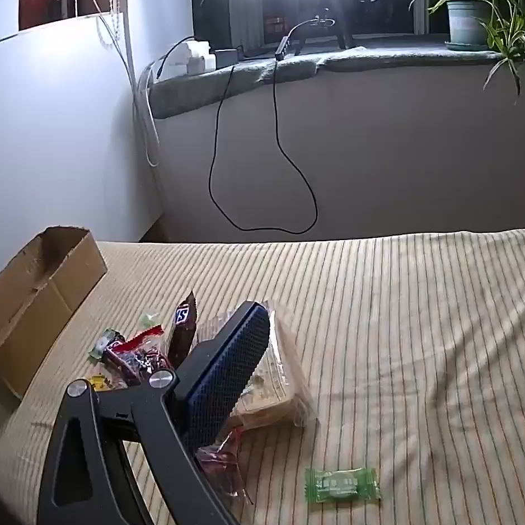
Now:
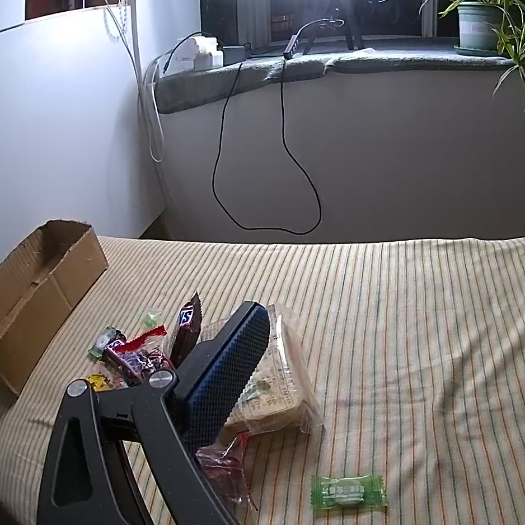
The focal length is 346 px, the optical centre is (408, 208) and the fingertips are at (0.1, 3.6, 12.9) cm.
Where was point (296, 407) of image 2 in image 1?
[289, 400]
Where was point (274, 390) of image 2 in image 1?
[267, 384]
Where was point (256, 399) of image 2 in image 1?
[250, 394]
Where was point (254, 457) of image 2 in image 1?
[249, 451]
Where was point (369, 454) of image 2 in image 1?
[362, 446]
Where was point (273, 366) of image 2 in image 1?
[266, 360]
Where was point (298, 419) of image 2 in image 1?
[291, 412]
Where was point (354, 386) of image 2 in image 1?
[347, 379]
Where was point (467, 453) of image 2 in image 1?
[460, 445]
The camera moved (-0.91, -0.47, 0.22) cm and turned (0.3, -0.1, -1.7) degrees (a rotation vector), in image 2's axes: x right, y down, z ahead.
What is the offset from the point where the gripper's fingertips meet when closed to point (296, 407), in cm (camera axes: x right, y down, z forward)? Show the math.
In image 1: (289, 400)
Lens distortion: too large to triangulate
Depth by eye ≈ 19.3 cm
Right of the camera ≈ -7.4 cm
Down from the camera ≈ 13.2 cm
From the fingertips = (right, down, depth) - fingertips = (-7.4, 13.2, 19.3) - (0.1, 3.6, 12.9) = (-7.5, 9.6, 6.4) cm
Between the fingers? no
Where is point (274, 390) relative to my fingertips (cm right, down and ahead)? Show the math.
In image 1: (267, 384)
Lens distortion: too large to triangulate
Depth by eye ≈ 20.5 cm
Right of the camera ≈ -9.4 cm
Down from the camera ≈ 12.8 cm
From the fingertips = (right, down, depth) - fingertips = (-9.4, 12.8, 20.5) - (0.1, 3.6, 12.9) = (-9.5, 9.2, 7.6) cm
Between the fingers? no
